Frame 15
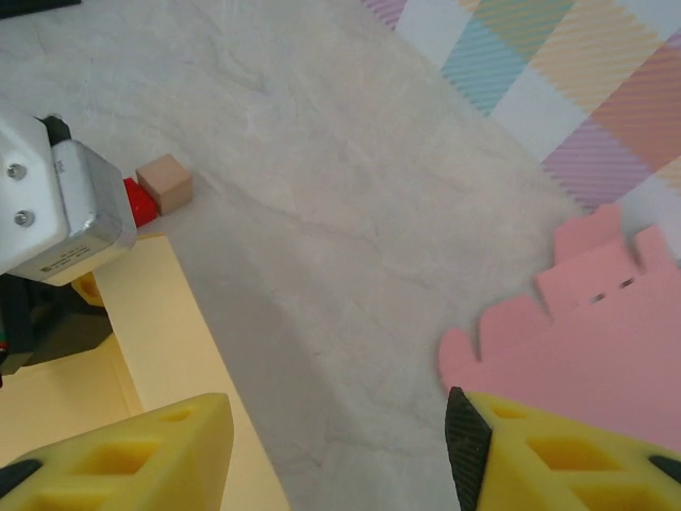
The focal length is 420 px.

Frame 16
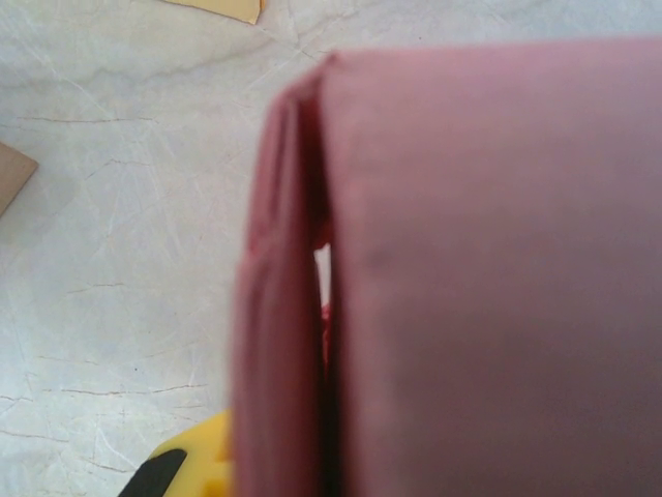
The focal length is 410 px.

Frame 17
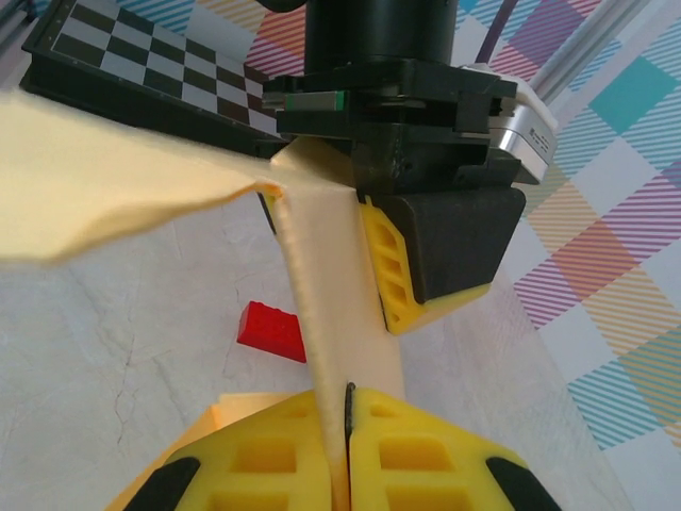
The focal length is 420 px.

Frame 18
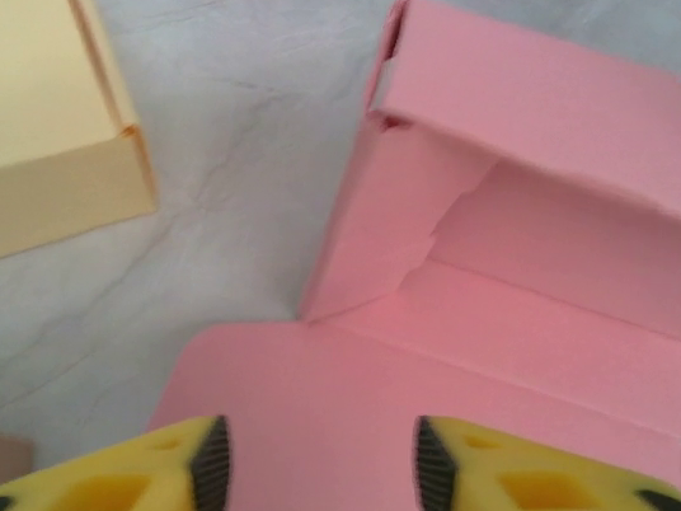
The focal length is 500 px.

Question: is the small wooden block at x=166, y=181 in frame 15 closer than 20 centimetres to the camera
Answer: No

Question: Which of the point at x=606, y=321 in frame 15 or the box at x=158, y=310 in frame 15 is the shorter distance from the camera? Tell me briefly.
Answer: The box at x=158, y=310 in frame 15.

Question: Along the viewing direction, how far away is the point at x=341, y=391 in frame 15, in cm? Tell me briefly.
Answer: 30.6 centimetres.

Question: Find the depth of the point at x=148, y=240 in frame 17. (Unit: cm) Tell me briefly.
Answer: About 35.7 centimetres.

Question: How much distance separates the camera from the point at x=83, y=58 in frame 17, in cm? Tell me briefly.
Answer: About 40.3 centimetres from the camera.

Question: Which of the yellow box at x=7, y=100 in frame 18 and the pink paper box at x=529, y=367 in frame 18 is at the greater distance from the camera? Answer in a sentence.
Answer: It's the pink paper box.

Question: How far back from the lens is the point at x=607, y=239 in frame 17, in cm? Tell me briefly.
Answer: 57.4 centimetres.

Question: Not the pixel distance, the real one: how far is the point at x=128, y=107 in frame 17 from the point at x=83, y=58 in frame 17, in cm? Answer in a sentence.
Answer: They're about 5.6 centimetres apart.

